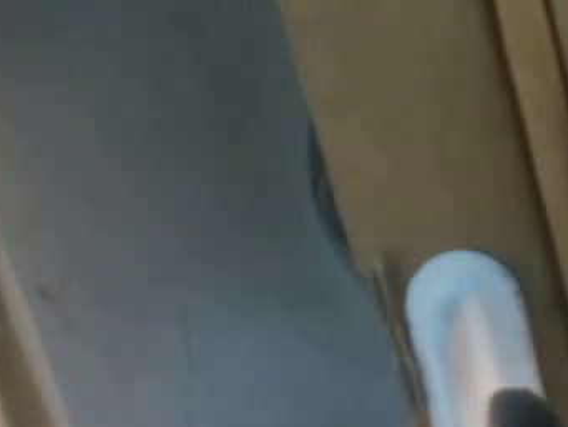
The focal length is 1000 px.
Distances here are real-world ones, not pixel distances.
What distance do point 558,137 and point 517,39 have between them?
0.043 ft

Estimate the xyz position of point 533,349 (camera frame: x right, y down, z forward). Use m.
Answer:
(0.033, 0.018, 0.130)

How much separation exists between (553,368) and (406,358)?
2.0 cm

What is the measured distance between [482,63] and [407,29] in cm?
1.1

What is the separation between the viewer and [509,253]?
0.424 ft

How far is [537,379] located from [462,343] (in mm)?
11

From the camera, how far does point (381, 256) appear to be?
137 mm

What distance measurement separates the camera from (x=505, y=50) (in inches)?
4.87

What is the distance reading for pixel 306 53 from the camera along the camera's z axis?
134mm

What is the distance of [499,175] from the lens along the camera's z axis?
0.419 feet

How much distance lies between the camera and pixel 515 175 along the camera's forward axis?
12.7 cm

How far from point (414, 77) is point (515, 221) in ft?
0.074

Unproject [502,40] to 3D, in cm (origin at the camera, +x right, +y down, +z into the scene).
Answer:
(2.7, -2.1, 12.4)

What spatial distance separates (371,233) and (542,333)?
0.026m

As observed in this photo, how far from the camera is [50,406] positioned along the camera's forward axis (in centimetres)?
18.4

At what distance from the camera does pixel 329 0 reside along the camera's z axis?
0.430ft

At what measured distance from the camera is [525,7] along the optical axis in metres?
0.122

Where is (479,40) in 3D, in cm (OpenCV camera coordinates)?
(2.4, -2.1, 12.5)
